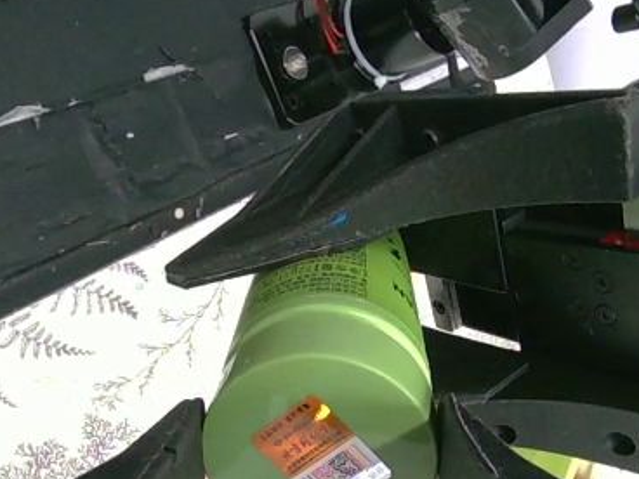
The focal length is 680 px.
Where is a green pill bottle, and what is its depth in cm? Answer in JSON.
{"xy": [318, 424], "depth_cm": 13.6}
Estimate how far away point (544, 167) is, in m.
0.15
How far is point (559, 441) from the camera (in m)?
0.19
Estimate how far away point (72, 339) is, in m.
0.32
